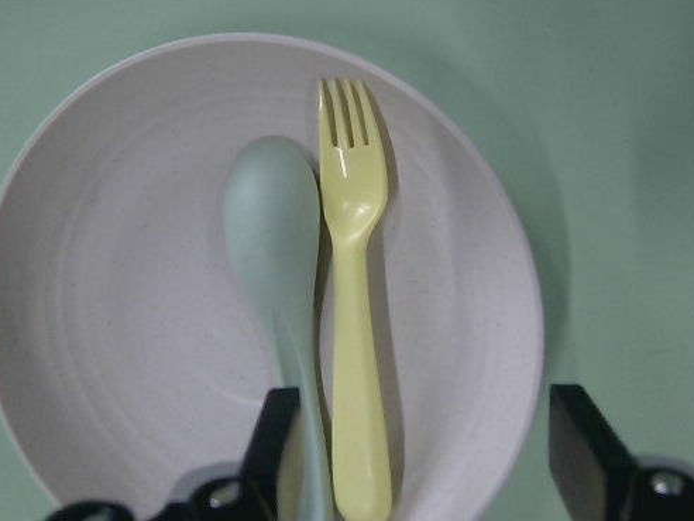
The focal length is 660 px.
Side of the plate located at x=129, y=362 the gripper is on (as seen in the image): right
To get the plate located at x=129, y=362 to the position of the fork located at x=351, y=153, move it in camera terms 87 millimeters to the right, 79 millimeters up and 23 millimeters back.
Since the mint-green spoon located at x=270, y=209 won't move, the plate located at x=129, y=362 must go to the right in the image to meet it.
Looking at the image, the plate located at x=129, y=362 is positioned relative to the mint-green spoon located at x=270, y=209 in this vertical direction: down.
